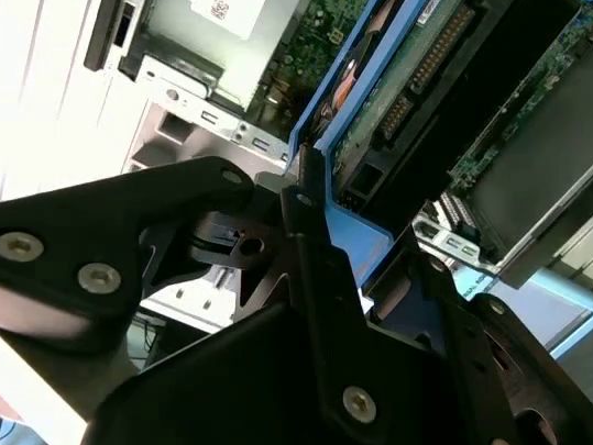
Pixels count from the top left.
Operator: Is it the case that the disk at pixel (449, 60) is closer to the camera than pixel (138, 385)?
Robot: Nope.
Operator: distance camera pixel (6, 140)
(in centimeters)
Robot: 49.1 cm.
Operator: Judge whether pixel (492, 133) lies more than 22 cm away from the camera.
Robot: Yep.
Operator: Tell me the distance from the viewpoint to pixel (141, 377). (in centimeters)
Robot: The depth is 6.4 cm.
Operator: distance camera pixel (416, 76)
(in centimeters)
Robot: Looks like 12.6 cm.
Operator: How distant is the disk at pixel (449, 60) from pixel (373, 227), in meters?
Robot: Estimated: 0.053 m.
